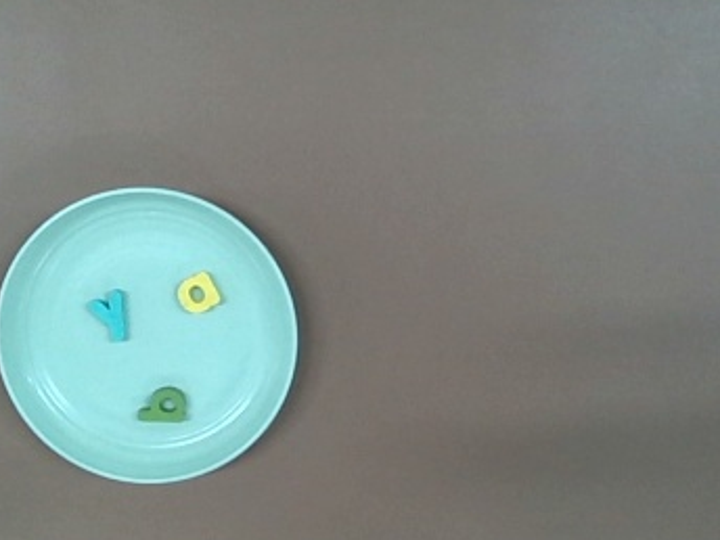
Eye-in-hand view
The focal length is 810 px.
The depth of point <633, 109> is 21.7 inches.
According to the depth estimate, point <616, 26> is 21.4 inches from the camera.
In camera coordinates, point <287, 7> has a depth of 20.6 inches.
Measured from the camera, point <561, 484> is 22.9 inches away.
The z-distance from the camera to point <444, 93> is 21.2 inches.
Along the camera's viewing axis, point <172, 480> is 21.0 inches out.
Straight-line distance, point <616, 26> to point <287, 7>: 8.3 inches.
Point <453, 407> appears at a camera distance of 22.3 inches.
